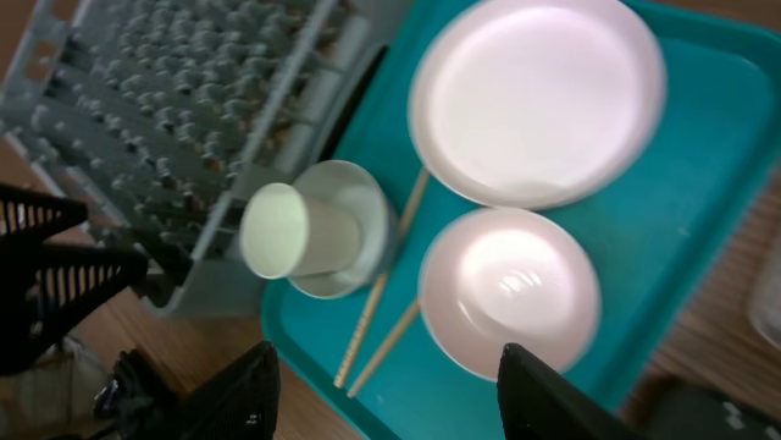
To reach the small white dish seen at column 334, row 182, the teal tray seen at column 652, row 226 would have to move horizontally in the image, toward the left.
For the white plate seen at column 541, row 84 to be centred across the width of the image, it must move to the left.
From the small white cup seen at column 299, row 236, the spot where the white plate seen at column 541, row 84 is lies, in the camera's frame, 0.19 m to the right, 0.12 m up and 0.02 m forward.
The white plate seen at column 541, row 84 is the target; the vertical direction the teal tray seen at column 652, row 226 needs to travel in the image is up.
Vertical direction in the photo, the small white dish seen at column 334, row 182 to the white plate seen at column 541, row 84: up.
